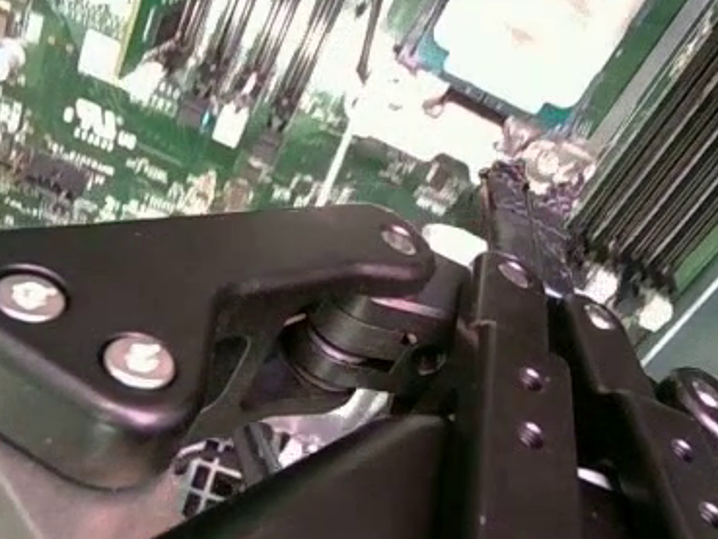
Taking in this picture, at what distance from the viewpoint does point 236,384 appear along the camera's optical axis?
101mm

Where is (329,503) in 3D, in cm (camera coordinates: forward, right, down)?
(7.2, -0.3, 2.1)

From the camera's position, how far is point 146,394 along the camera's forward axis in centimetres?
7.0

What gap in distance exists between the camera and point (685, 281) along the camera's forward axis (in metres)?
0.236

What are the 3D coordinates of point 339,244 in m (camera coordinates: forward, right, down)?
(0.107, -0.002, -0.003)

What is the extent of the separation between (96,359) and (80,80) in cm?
17.1

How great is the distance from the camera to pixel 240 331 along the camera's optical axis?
9.6 centimetres

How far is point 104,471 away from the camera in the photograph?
0.071 metres

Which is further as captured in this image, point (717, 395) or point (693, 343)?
point (693, 343)

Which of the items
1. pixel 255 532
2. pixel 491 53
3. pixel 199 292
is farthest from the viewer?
pixel 491 53

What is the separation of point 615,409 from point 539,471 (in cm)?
2.5

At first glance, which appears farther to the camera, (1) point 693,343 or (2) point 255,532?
(1) point 693,343

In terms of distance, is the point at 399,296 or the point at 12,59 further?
the point at 12,59

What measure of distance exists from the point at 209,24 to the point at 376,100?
4.7 cm

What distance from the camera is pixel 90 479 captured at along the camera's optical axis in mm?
72

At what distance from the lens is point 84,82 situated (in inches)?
8.77

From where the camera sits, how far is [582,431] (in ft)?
0.338

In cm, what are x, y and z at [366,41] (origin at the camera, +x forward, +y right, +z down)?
(20.2, 0.2, -5.9)

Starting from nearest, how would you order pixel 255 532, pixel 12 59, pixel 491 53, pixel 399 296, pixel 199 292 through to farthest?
pixel 255 532 → pixel 199 292 → pixel 399 296 → pixel 491 53 → pixel 12 59

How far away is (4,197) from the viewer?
0.814 ft

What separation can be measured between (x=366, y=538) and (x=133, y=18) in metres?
0.143

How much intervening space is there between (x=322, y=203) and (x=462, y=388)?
5.94 inches
